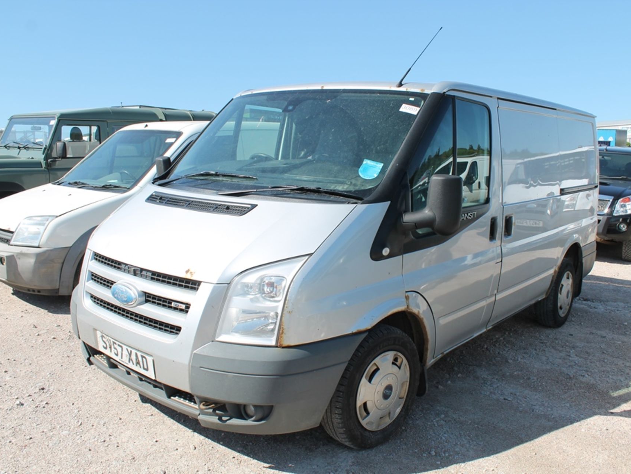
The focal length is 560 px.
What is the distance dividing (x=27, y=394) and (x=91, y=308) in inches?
39.7

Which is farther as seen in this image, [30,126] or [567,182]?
[30,126]

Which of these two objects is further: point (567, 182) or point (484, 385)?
point (567, 182)

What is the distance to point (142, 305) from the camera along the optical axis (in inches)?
119

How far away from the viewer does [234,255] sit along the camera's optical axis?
283 centimetres

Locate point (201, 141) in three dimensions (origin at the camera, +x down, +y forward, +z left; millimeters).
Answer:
(-714, 4233, 855)

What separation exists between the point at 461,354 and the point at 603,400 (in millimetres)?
1142

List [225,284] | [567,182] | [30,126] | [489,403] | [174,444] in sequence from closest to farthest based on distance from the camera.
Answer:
1. [225,284]
2. [174,444]
3. [489,403]
4. [567,182]
5. [30,126]

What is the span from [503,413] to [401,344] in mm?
1119

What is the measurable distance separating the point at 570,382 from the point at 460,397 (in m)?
1.05

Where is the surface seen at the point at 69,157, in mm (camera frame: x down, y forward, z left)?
(-1164, 8284, 3588)

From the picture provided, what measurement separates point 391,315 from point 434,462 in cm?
84

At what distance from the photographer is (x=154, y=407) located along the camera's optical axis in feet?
12.0

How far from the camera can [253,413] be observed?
2805 mm

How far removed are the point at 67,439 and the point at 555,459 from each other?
283cm

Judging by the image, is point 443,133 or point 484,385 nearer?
point 443,133

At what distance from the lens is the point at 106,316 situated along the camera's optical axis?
3.22 metres

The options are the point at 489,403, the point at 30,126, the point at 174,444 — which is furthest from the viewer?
the point at 30,126

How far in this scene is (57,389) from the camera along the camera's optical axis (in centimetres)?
390

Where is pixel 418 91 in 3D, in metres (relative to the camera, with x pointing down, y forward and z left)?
(-0.91, 3.53, -0.65)

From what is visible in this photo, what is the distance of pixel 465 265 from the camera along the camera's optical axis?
3758mm

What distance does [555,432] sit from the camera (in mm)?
3554

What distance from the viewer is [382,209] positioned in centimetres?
305
